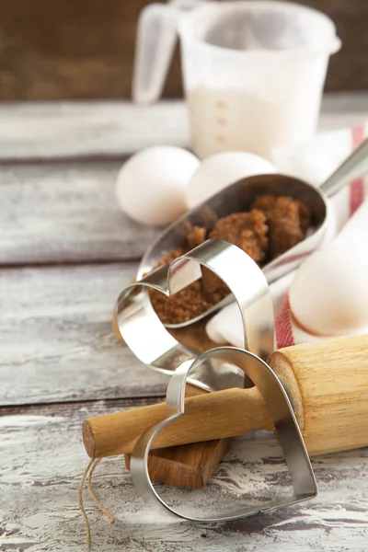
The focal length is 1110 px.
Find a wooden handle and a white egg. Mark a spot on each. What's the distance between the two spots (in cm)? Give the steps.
Wooden handle: pixel (180, 429), depth ≈ 51.3 cm
White egg: pixel (224, 174), depth ≈ 68.5 cm
Difference across the image ≈ 13.6 cm
Depth difference = 68.5 - 51.3 = 17.2 cm
Distance = sqrt(difference across the image^2 + depth difference^2) = sqrt(13.6^2 + 17.2^2) = 21.9 cm
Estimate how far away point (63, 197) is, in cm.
79.4
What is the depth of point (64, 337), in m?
0.63
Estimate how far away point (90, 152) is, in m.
0.87
